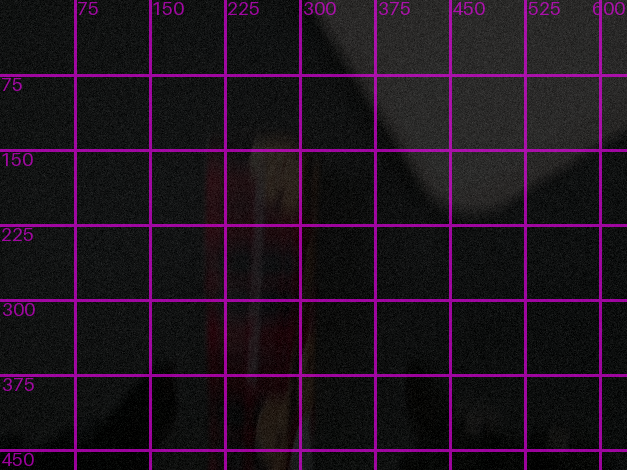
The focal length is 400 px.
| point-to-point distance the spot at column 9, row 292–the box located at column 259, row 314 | 19.5 centimetres |
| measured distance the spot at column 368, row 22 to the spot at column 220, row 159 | 14.8 centimetres |
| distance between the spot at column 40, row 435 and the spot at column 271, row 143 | 25.0 centimetres |
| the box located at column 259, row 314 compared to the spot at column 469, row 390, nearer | the box located at column 259, row 314 |
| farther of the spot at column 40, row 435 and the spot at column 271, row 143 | the spot at column 40, row 435 |
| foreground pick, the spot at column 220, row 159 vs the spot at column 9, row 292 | the spot at column 220, row 159 |
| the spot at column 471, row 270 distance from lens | 24.7 centimetres |
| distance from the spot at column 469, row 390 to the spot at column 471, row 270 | 7.7 centimetres |
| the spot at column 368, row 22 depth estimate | 24.1 centimetres |
